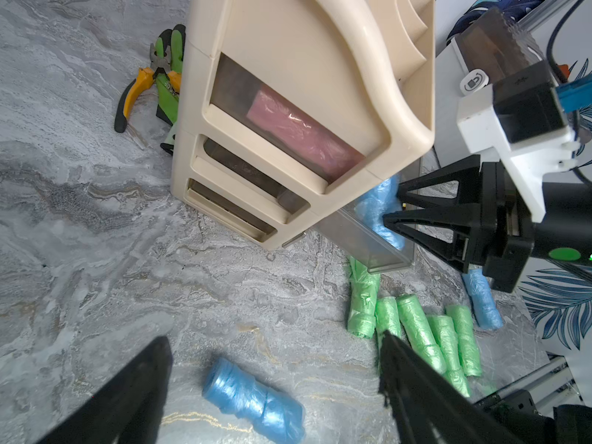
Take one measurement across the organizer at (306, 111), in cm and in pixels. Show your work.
Actual span ≈ 18.3 cm
Opposite edges: (178, 124), (433, 124)
Span in pixels = 433 − 178 = 255 px
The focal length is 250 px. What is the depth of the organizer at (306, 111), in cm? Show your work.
Distance from the camera = focal length × actual span / span in pixels = 250 × 18.3 / 255 = 17.9 cm
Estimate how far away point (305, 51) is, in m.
0.137
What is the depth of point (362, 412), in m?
0.330
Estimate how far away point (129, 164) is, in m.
0.316
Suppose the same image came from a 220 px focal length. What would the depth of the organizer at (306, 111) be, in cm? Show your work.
Distance from the camera = focal length × actual span / span in pixels = 220 × 18.3 / 255 = 15.8 cm
